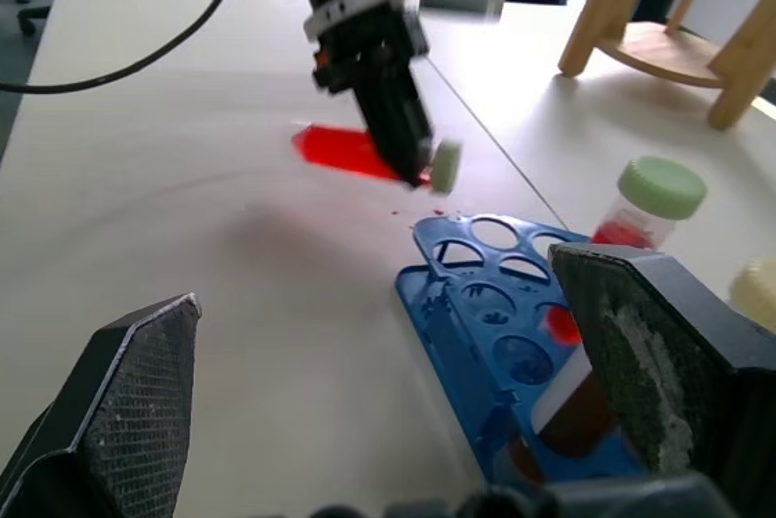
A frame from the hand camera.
Side to side, the width of the pale green cap at (663, 187) is about 3.2 cm.
In the real scene, the blue rack at (476, 310) and the pale green cap at (663, 187) are separated by 9.6 cm, point to point.
